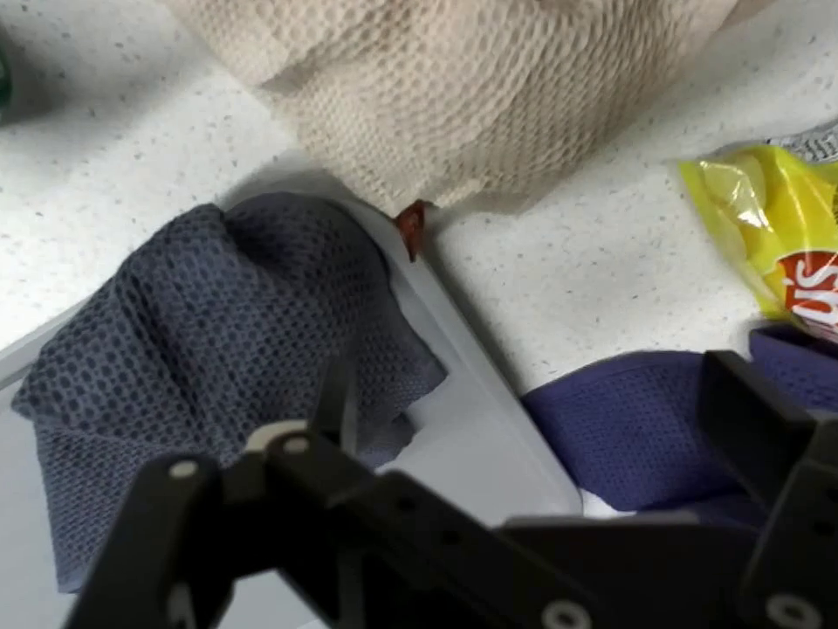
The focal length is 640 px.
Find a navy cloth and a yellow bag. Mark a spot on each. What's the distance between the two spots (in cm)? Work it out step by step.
Navy cloth: at (186, 361), depth ≈ 23.4 cm
Yellow bag: at (830, 202), depth ≈ 24.6 cm
Difference across the image ≈ 25.2 cm
Depth difference = 24.6 − 23.4 = 1.2 cm
Total distance = √(difference across the image² + depth difference²) = √(25.2² + 1.2²) = 25.2 cm
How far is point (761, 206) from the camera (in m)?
0.26
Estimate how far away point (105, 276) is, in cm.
28.5
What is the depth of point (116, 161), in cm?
25.6
